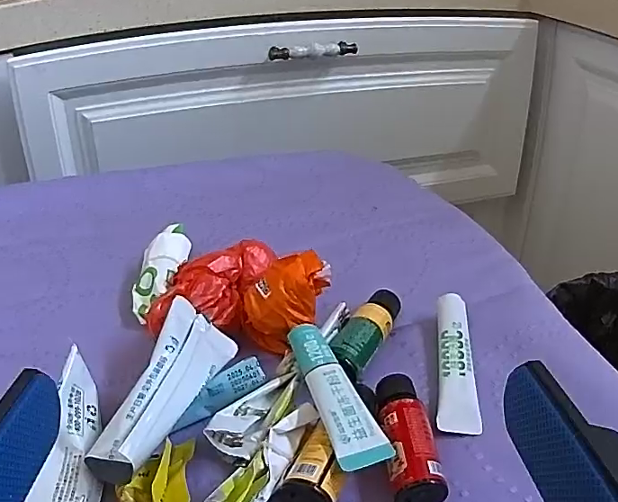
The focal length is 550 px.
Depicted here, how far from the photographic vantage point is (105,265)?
380 mm

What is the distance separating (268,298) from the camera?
29.1 cm

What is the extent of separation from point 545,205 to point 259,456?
82.3 centimetres

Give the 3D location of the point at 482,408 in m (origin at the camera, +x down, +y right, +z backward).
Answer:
(0.081, 0.089, -0.265)

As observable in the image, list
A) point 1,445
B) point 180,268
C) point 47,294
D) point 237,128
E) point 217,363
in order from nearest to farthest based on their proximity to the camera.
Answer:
point 1,445 < point 217,363 < point 180,268 < point 47,294 < point 237,128

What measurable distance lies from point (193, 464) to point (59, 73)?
544 mm

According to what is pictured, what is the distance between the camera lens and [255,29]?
25.93 inches

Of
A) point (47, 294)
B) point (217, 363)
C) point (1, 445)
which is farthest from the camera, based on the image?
point (47, 294)

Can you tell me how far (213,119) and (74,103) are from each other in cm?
18.3

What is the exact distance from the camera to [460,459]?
240 mm

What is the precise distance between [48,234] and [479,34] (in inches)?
25.75

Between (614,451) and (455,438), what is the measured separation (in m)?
0.181

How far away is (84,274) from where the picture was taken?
37.1 cm

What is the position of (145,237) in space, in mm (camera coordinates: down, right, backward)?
(-10, -126, -415)

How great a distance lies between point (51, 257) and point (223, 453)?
0.235 m

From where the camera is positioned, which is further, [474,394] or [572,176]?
[572,176]

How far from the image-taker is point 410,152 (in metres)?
0.822

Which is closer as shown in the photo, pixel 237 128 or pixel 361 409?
pixel 361 409

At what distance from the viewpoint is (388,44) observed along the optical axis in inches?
28.35

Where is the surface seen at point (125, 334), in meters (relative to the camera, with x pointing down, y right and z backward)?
(0.051, -0.110, -0.318)

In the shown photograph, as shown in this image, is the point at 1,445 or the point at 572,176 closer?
the point at 1,445

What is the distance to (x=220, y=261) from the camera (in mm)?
311

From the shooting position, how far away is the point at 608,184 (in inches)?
29.26
